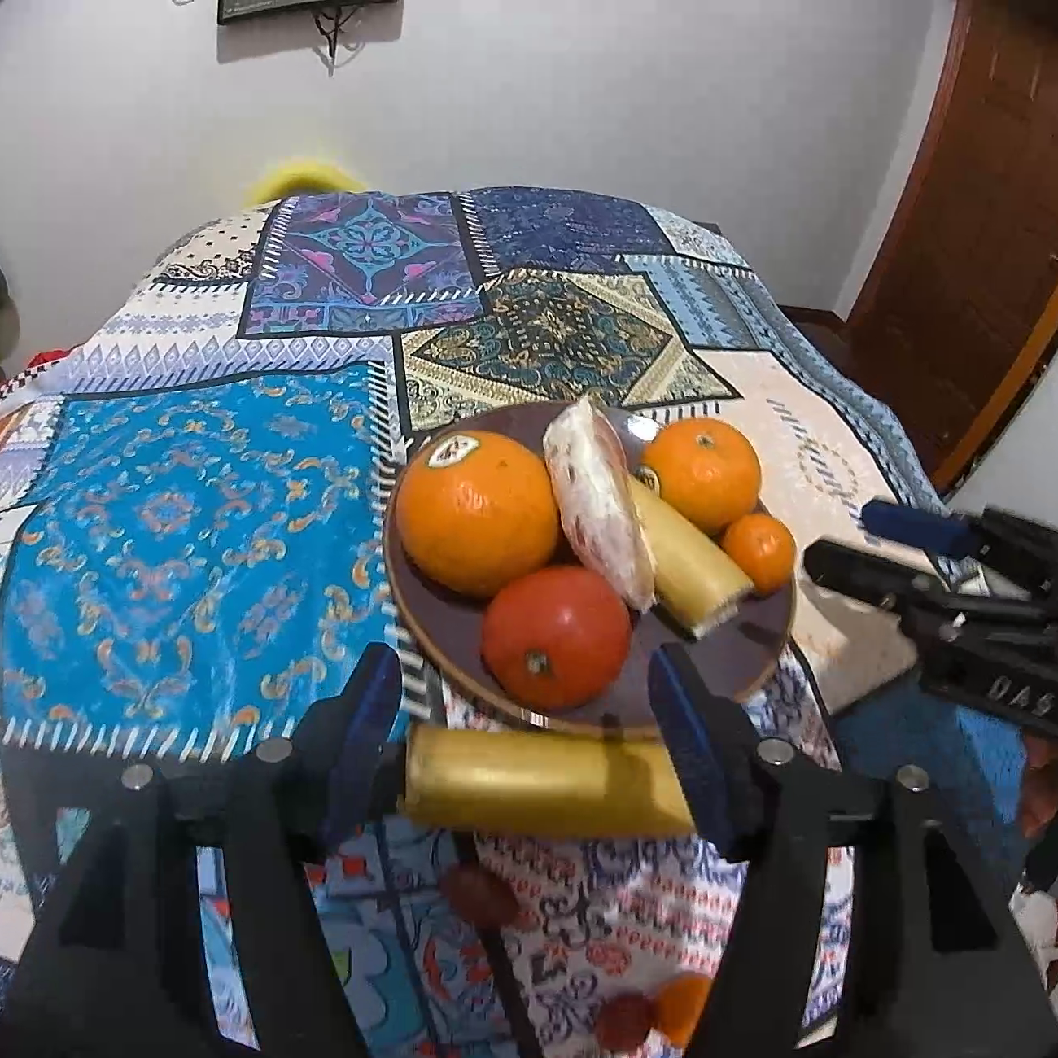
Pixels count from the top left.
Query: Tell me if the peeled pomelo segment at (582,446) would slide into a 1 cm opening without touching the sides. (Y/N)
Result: N.
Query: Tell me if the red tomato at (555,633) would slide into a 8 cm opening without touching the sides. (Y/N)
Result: Y.
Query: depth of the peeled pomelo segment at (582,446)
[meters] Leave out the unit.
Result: 0.186
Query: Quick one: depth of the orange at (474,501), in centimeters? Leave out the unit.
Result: 17.4
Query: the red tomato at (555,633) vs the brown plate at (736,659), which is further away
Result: brown plate
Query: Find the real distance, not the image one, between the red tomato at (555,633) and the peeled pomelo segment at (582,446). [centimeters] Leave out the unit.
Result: 7.2
